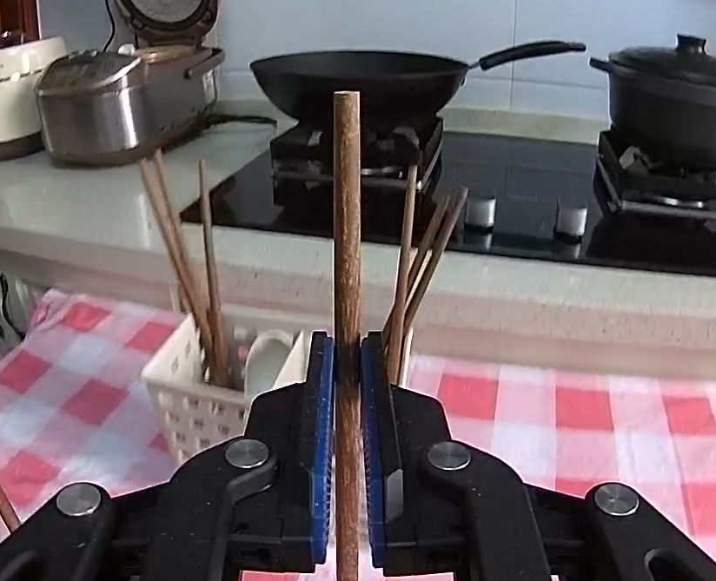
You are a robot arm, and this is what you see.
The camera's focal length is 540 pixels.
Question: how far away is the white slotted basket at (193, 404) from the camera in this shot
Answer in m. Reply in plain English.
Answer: The depth of the white slotted basket at (193, 404) is 0.305 m.

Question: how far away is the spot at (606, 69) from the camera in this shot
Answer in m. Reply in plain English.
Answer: The depth of the spot at (606, 69) is 0.596 m.

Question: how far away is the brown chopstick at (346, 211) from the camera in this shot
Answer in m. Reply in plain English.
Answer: The depth of the brown chopstick at (346, 211) is 0.116 m.

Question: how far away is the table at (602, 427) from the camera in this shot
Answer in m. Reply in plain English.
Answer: The depth of the table at (602, 427) is 0.446 m.

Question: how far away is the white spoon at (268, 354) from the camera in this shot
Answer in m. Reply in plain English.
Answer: The depth of the white spoon at (268, 354) is 0.361 m.

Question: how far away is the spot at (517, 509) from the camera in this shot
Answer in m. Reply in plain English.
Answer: The depth of the spot at (517, 509) is 0.071 m.

